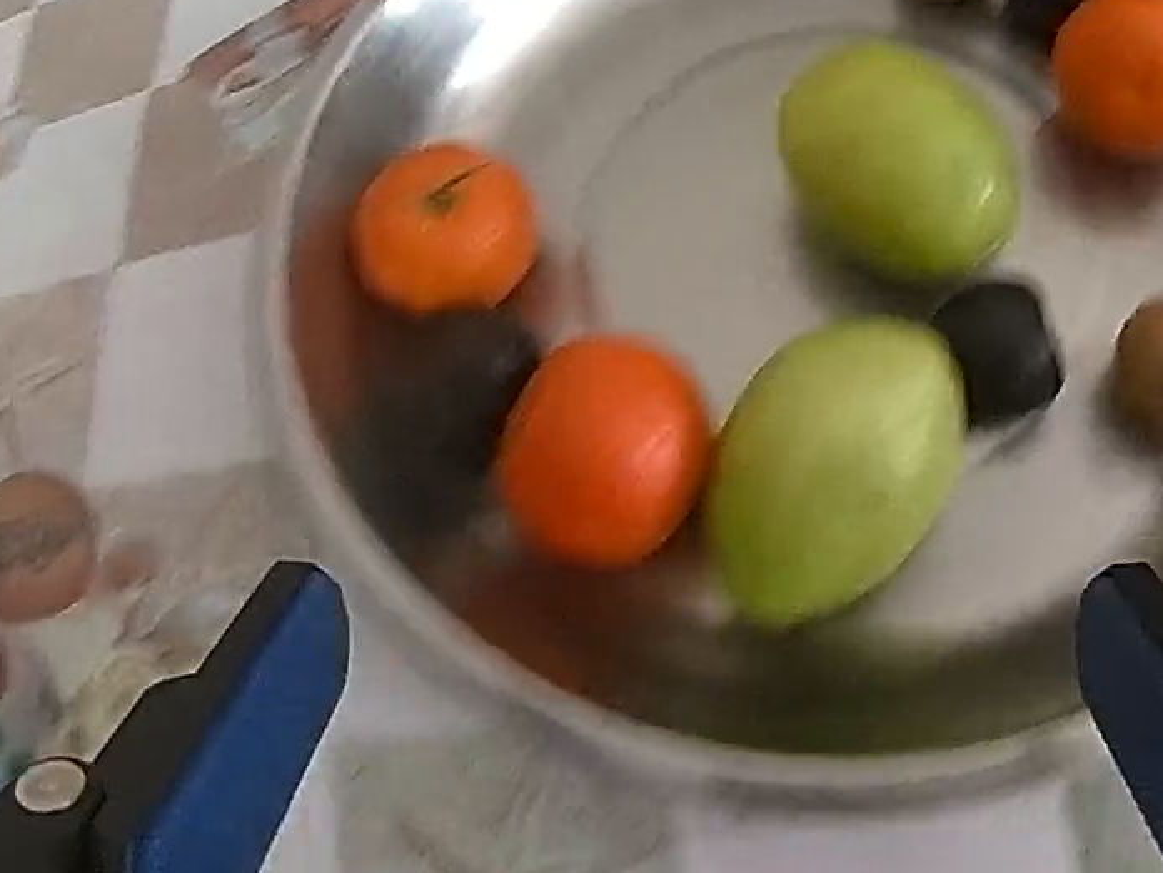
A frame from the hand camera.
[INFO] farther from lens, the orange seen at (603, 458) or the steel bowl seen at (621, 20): steel bowl
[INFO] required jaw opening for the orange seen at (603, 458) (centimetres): 3.4
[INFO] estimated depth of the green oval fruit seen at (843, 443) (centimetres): 15.6
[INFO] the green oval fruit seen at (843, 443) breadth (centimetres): 3.7
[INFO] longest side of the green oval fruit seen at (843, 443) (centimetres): 5.5
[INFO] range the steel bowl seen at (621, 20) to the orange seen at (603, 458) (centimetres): 12.8
